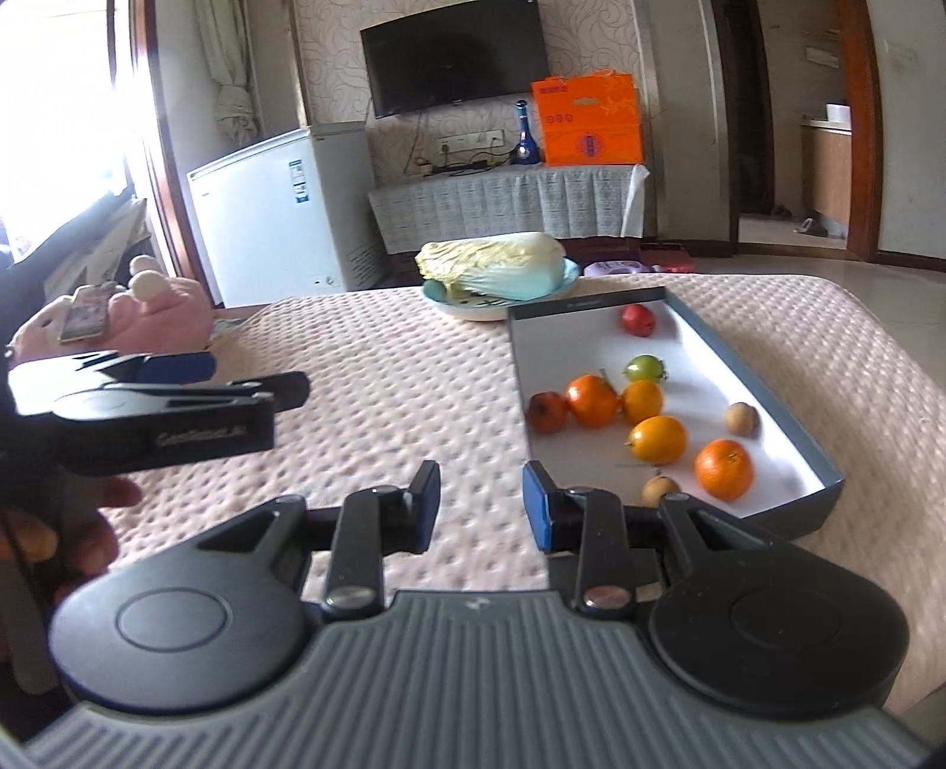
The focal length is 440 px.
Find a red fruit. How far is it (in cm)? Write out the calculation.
Location: (547, 412)
Edges: (547, 391), (547, 433)
Apparent size = 433 - 391 = 42 px
True size: about 3.0 cm
Depth = focal length * true size / apparent size = 440 * 3.0 / 42 = 31.4 cm
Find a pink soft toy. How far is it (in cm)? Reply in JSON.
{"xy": [162, 313], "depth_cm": 49.2}
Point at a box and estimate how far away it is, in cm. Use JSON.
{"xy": [563, 340], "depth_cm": 44.1}
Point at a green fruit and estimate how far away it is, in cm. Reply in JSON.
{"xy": [645, 367], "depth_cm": 33.5}
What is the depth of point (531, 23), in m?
1.59
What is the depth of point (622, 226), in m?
1.69
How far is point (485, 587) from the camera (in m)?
0.22
